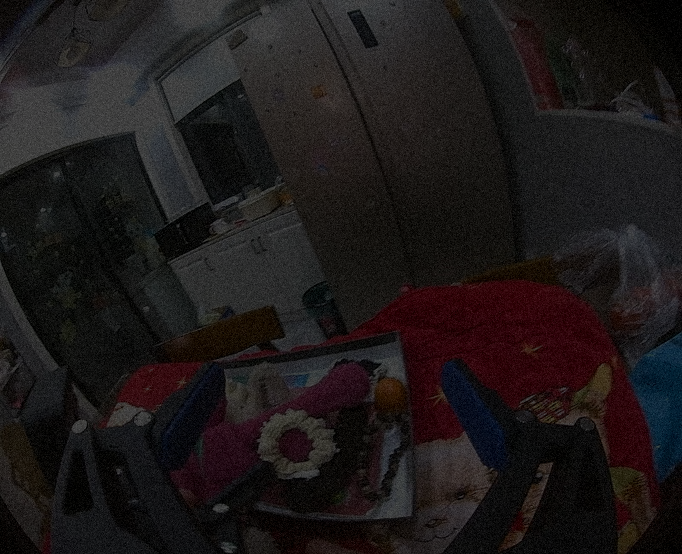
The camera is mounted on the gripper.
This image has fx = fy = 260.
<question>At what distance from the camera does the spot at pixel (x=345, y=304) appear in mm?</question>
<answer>1295 millimeters</answer>
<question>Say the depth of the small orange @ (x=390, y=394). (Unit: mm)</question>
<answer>230 millimeters</answer>
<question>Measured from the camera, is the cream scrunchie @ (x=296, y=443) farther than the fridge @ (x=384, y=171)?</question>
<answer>no</answer>
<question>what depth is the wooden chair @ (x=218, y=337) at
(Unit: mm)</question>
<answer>603 millimeters</answer>
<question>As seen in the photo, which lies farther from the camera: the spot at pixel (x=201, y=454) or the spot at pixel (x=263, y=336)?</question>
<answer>the spot at pixel (x=263, y=336)</answer>
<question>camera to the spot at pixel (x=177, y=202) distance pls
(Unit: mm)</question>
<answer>1971 millimeters</answer>
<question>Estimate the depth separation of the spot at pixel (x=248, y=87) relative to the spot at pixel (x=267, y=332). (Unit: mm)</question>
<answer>257 millimeters</answer>
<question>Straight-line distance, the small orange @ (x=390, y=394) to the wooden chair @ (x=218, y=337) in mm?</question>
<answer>509 millimeters</answer>
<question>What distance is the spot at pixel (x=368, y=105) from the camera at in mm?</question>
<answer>800 millimeters</answer>
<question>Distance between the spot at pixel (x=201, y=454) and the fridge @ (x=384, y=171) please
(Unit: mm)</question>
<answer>1006 millimeters</answer>
